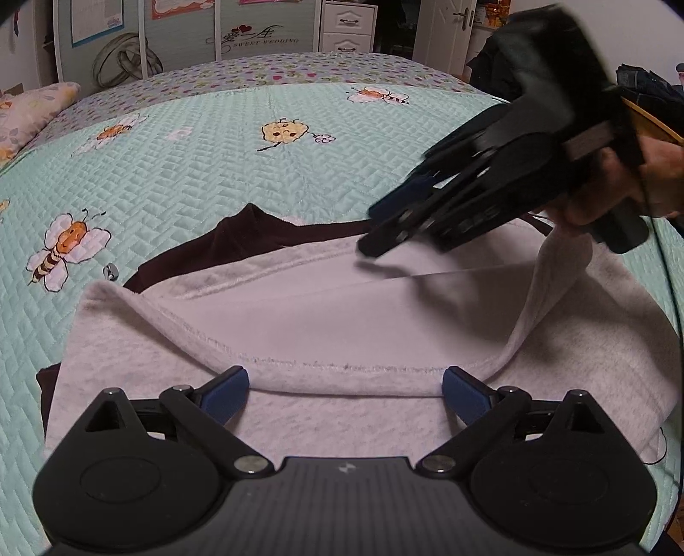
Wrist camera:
Measure the straight-line distance from the surface at (356, 544) to the mint quilted bedspread seen at (192, 170).
About 39.2 cm, straight-line.
Measure the straight-line distance from the light grey fleecy garment seen at (342, 324) to the surface at (406, 54).
About 358.5 cm, straight-line.
Measure the straight-line distance from the surface at (349, 303) to the surface at (339, 312).
About 0.7 cm, straight-line.
Measure the straight-line distance from the surface at (395, 175) to the surface at (295, 262).
About 19.5 cm, straight-line.
